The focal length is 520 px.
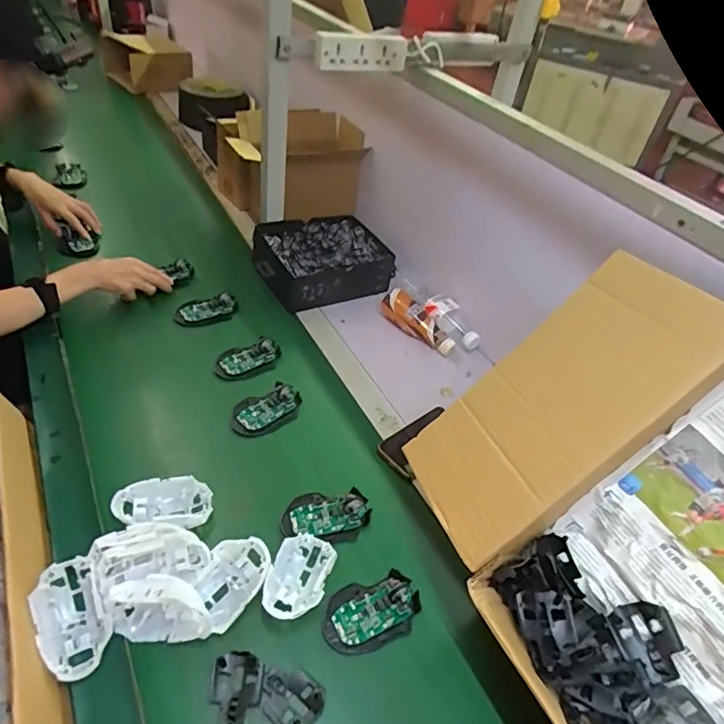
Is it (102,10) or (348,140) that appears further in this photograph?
(102,10)

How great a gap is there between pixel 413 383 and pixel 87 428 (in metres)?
0.515

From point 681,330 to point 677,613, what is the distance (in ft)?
0.860

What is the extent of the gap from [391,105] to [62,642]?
1.011m

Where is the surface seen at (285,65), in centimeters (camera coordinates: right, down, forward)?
(-12.7, -49.5, 86.6)

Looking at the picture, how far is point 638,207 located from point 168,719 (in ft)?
2.561

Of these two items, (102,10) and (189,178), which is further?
(102,10)

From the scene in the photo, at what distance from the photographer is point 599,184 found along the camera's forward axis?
71.0 centimetres

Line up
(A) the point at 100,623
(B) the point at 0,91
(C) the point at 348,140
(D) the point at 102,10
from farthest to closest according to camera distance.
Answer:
(D) the point at 102,10 → (C) the point at 348,140 → (B) the point at 0,91 → (A) the point at 100,623

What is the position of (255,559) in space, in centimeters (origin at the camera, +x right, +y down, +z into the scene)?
(-12.2, 22.6, 59.4)

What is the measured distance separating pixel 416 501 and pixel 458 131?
2.709 ft

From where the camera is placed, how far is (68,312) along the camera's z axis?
0.860 m

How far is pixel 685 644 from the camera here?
471 millimetres

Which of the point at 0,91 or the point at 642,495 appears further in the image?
the point at 0,91

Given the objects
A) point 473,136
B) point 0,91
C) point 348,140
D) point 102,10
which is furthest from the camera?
point 102,10

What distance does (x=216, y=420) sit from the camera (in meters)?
0.777

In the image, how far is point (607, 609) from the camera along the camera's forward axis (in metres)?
0.506

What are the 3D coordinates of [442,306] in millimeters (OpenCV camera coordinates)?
(152, -105, 978)

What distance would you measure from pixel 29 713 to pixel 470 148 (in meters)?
1.219

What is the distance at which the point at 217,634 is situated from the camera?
0.551 metres

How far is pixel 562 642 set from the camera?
475 mm

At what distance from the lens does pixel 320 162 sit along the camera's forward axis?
1.077m

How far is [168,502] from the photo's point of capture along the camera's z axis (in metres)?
0.652
